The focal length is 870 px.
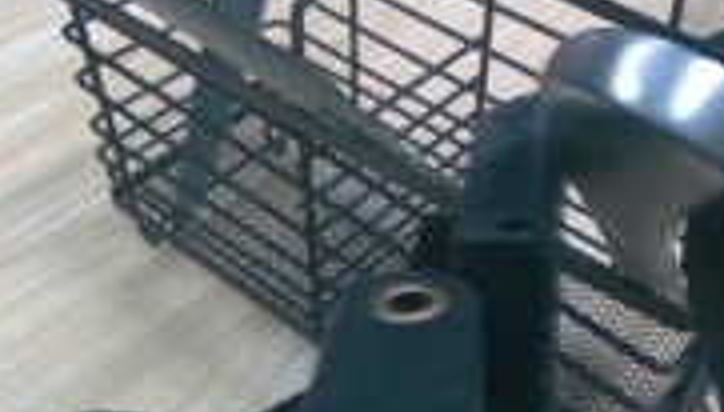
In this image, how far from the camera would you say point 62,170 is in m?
0.368

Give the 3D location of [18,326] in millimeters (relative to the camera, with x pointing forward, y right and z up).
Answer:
(317, -109, -38)

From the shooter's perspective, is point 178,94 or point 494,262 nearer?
point 494,262

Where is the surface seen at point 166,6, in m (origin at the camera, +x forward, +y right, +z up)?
(0.156, -0.032, 0.034)

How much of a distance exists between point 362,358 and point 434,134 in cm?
30.6

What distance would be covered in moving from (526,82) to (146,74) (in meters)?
0.170

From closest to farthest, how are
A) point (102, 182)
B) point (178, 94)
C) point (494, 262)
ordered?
point (494, 262) → point (102, 182) → point (178, 94)

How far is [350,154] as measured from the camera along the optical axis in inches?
7.71

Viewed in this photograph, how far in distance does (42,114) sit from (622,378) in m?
0.260

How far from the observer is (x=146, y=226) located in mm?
334

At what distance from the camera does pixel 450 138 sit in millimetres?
365

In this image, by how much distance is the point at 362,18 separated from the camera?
0.439 metres

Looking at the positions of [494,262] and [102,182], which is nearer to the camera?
[494,262]

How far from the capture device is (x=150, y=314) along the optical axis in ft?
1.045

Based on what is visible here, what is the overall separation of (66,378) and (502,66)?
223mm

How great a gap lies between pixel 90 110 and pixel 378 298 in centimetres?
33.9

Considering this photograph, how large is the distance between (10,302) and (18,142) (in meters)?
0.082

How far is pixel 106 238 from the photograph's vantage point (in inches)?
13.51

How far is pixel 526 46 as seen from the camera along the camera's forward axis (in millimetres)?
420

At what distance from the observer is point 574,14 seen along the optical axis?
17.21 inches

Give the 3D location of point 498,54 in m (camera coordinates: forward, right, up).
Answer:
(0.397, 0.063, 0.071)

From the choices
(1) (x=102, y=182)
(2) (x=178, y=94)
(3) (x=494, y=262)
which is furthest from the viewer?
(2) (x=178, y=94)
